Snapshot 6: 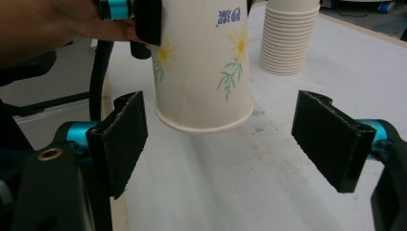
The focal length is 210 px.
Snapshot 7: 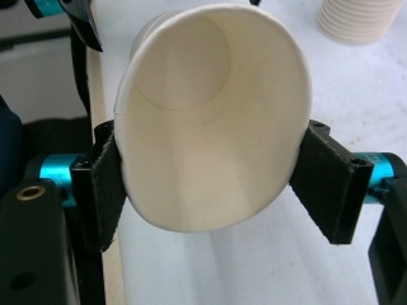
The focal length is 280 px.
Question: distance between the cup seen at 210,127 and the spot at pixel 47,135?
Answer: My estimate is 299 mm.

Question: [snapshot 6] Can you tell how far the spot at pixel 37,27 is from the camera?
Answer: It's roughly 230 mm from the lens.

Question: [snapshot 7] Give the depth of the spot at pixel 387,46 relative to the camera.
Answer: Somewhere near 298 mm.

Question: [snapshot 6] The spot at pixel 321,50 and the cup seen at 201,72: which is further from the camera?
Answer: The farther one is the spot at pixel 321,50.

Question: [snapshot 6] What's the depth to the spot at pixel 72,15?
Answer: Around 215 mm.

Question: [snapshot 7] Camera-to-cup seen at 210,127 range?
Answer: About 138 mm.

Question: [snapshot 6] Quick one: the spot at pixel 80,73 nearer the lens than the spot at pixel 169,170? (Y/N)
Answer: N.

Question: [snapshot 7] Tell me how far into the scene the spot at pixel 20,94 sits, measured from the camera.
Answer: Estimated at 1106 mm.

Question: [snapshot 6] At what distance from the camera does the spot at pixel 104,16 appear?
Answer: Depth: 103 mm.

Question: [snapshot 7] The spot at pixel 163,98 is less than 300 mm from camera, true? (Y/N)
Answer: Y.

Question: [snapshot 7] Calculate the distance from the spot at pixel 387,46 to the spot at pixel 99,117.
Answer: I get 302 mm.

